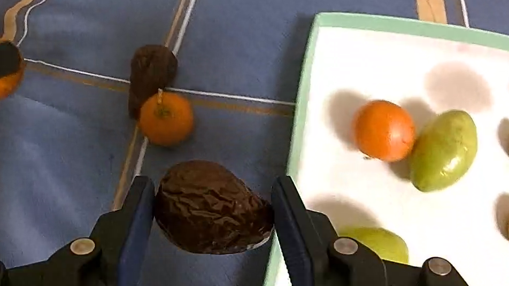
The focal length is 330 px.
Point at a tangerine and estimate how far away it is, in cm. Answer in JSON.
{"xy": [385, 130], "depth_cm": 15.7}
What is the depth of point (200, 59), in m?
0.248
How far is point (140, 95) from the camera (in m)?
0.226
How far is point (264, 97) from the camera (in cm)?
22.1
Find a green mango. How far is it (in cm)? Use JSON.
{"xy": [447, 144], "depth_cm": 14.1}
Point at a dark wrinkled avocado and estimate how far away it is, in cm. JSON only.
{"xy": [206, 212], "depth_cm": 10.2}
